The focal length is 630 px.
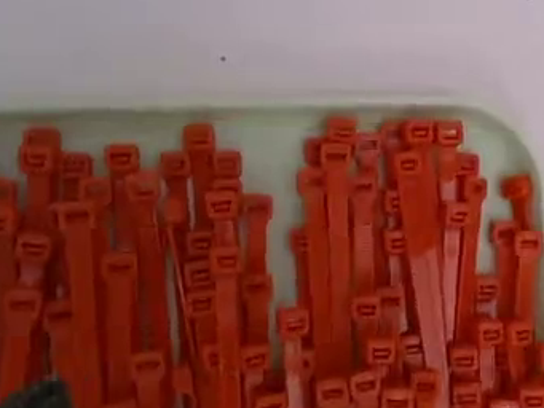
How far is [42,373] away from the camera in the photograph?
19.2 centimetres

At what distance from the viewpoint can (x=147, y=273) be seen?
19.6 cm

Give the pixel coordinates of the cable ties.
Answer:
(252, 337)

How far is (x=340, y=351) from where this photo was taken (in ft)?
0.639

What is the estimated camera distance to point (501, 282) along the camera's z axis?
206 mm

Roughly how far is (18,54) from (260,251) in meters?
0.095

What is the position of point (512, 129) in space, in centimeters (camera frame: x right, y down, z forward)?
(8.3, -2.6, 20.4)

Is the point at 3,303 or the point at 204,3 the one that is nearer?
the point at 3,303

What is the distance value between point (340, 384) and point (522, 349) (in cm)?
6.3

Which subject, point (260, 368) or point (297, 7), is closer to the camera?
point (260, 368)

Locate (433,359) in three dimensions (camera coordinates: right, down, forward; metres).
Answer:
(0.051, 0.050, 0.195)

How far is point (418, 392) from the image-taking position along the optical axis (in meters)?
0.191

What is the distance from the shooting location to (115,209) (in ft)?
0.647

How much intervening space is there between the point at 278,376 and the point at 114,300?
5.4 cm

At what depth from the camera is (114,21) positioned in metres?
0.207

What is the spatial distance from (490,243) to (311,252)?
6.4 centimetres

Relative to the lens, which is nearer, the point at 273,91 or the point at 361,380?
the point at 361,380

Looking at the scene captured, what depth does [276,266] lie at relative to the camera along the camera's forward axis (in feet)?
0.663
